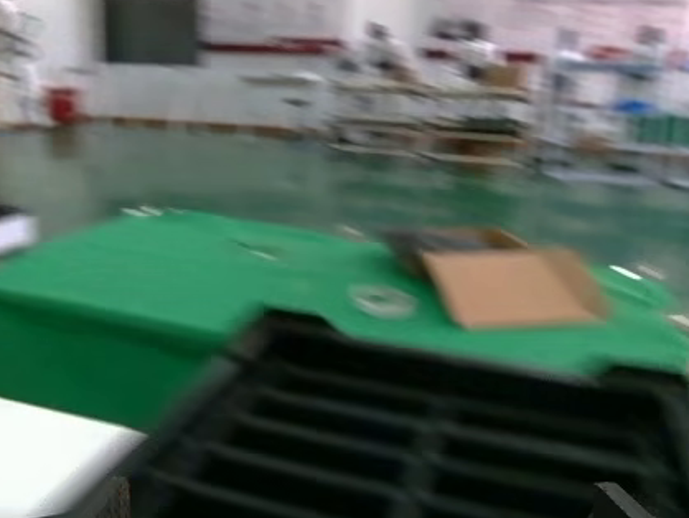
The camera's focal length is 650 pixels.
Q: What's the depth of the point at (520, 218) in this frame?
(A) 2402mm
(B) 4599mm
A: (B)
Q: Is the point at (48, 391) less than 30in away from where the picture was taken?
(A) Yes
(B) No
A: (B)
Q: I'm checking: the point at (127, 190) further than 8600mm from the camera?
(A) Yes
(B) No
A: (B)
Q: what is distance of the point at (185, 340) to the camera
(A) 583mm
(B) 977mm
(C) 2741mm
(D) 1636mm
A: (B)
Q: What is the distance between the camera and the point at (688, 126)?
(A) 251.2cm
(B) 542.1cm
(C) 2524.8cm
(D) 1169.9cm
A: (B)
